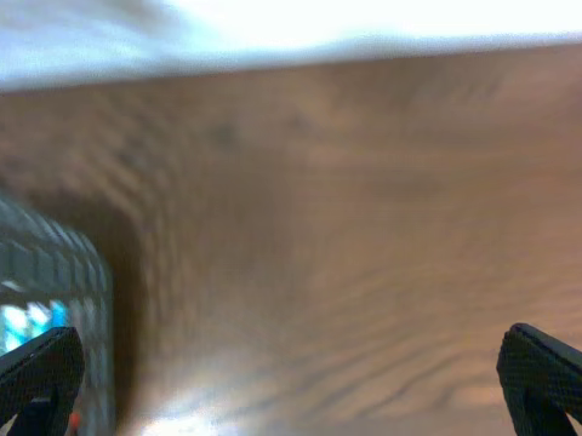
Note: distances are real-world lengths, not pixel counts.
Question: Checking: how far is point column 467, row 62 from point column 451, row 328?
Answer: 266 millimeters

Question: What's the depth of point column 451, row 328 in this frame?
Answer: 356 millimeters

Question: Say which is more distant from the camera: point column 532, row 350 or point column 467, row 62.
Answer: point column 467, row 62

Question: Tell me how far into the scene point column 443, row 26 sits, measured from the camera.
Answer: 383 millimeters

